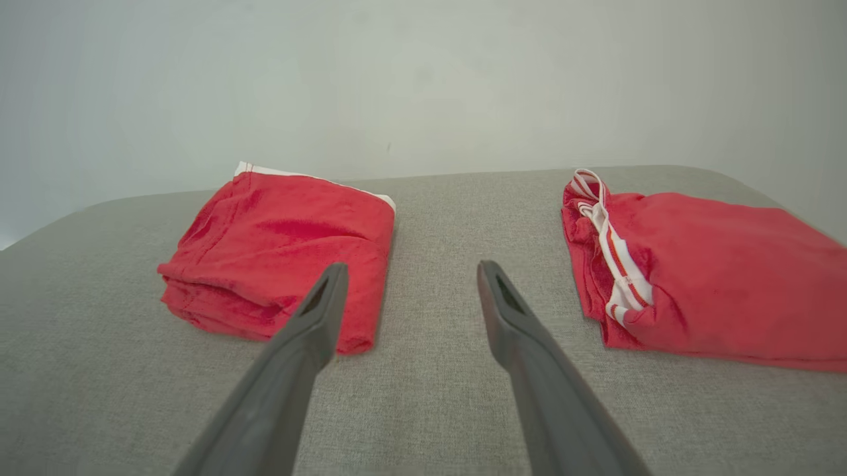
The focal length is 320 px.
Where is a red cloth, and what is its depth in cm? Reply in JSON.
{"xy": [280, 225], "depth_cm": 25.5}
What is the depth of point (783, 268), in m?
0.194
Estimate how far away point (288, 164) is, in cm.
64.3
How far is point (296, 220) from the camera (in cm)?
25.4
